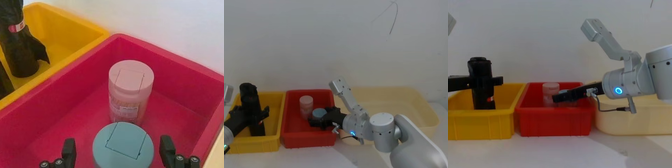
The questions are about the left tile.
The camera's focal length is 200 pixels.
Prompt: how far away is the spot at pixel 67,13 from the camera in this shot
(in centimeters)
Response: 35.0 centimeters

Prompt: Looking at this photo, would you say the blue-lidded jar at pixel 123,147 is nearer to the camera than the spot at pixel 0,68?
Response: yes

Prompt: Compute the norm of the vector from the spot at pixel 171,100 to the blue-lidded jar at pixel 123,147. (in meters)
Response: 0.166 meters

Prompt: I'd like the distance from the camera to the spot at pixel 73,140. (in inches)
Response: 6.4 inches

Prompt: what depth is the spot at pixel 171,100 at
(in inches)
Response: 11.7 inches

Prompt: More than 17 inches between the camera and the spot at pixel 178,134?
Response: no

